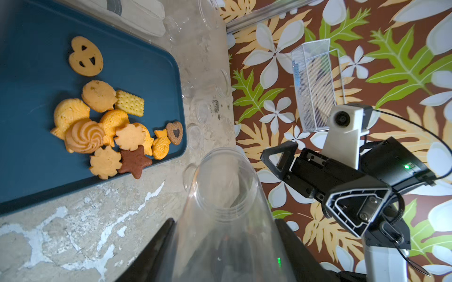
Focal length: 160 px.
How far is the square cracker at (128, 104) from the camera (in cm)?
26.4
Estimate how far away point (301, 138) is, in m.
0.65
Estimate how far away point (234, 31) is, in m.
0.73
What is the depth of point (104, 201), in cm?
24.0
